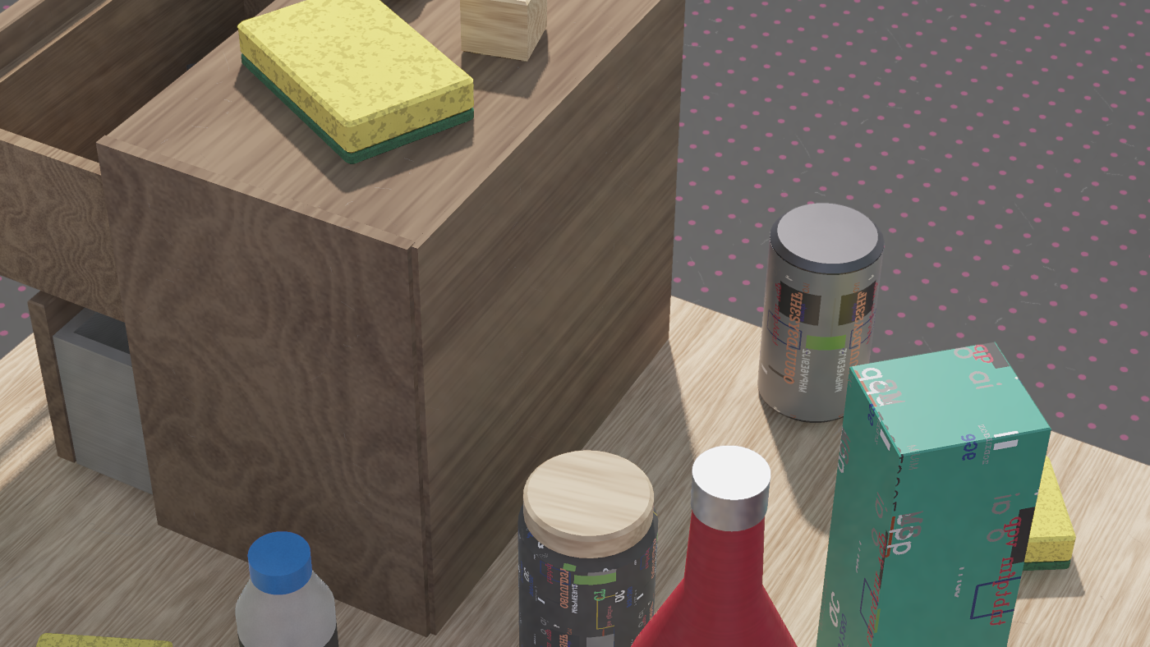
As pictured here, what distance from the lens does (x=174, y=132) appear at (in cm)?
105.7

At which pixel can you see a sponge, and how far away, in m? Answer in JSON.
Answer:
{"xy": [356, 75], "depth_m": 1.054}

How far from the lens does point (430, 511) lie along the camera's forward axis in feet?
3.595

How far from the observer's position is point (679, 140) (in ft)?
9.384

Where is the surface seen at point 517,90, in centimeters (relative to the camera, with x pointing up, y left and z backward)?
(11.9, 3.0, -108.9)

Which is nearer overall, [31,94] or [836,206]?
[31,94]

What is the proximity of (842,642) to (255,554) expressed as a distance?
0.991ft

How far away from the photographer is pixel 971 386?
3.287ft

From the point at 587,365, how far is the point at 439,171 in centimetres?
23.5

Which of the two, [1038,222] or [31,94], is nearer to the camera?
[31,94]

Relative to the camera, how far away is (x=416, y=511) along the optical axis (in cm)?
109.5

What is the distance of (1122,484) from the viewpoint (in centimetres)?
125.1

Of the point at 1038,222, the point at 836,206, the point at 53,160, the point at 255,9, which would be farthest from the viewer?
the point at 1038,222

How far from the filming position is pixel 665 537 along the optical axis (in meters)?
1.214

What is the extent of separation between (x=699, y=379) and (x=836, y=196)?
148.4 cm

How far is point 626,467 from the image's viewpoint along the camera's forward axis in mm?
1044

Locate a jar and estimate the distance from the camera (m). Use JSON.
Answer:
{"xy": [586, 552], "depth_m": 1.012}

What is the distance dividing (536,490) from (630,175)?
0.241 meters

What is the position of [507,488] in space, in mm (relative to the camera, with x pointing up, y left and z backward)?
(-92, 37, -1181)
